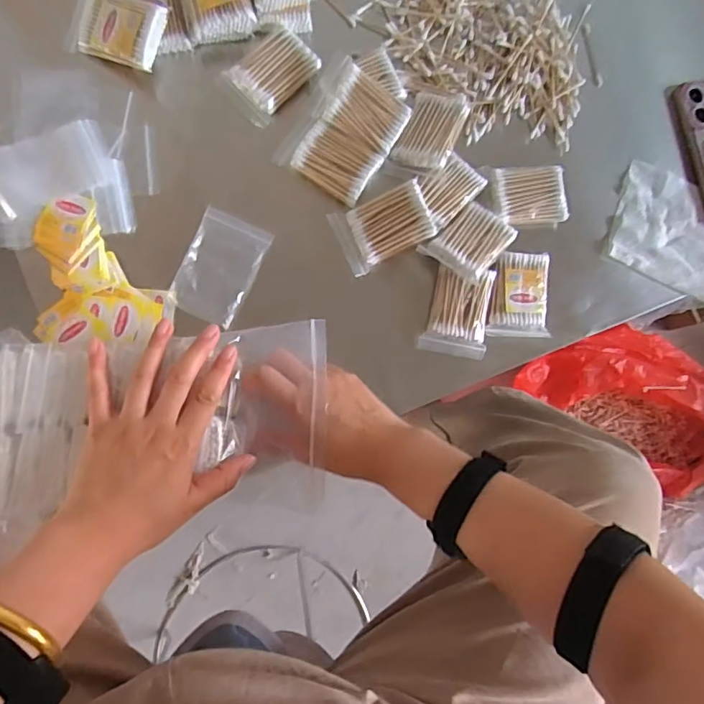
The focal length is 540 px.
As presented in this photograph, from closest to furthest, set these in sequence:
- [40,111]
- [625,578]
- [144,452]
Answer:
[625,578] < [144,452] < [40,111]

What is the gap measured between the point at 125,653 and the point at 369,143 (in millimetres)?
495

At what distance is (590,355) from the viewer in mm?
930

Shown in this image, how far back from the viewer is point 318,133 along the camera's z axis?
512 mm

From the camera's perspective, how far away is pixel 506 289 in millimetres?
527

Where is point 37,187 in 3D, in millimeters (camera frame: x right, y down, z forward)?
(-282, -148, 485)

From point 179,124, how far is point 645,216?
18.92 inches

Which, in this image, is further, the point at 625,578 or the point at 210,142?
the point at 210,142

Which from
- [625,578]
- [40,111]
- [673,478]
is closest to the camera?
[625,578]

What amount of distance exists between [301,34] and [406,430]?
40.3cm

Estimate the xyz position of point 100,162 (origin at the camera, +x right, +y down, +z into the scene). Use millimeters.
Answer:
(-227, -171, 489)

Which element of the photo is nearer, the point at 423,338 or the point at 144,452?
the point at 144,452

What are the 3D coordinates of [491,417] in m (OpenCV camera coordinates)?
(0.182, 0.085, 0.704)

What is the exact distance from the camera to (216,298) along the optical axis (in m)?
0.494

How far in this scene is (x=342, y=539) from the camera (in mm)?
938

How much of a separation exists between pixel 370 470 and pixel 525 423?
11.48 inches

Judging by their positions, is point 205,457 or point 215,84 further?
point 215,84

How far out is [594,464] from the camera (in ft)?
1.608

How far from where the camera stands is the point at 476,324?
0.522 metres

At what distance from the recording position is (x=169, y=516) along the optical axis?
38.4 cm

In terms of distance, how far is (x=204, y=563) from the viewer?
899 millimetres

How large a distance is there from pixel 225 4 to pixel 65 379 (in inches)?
14.24

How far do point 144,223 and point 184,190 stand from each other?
0.048 m
